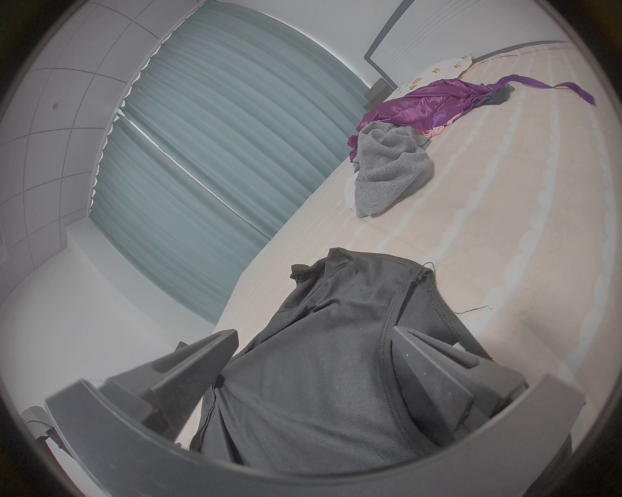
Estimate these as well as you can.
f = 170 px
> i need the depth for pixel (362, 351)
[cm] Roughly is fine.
about 14 cm
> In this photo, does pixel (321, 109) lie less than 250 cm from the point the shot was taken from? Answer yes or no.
yes
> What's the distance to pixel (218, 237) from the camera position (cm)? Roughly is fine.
about 159 cm
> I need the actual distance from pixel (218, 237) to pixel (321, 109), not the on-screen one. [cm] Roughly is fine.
about 156 cm
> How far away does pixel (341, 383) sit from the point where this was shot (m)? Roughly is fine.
about 0.13 m
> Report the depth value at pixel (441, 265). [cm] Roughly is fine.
about 13 cm
